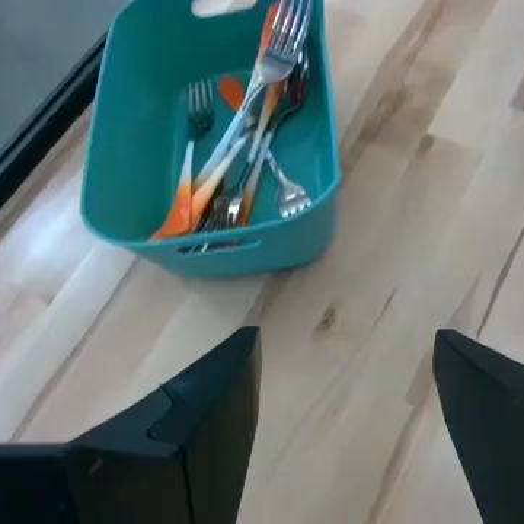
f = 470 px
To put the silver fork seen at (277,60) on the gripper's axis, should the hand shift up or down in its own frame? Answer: up
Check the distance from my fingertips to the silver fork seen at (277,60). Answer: 10.5 in
